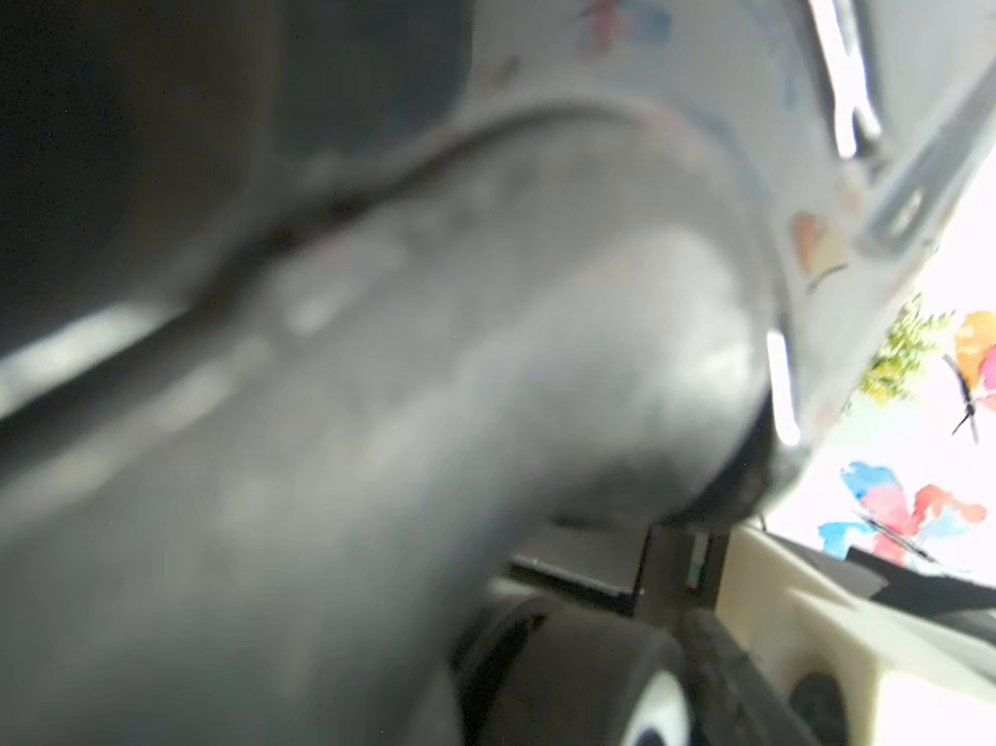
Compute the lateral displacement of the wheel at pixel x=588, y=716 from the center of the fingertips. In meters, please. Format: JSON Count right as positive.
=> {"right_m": 0.016}
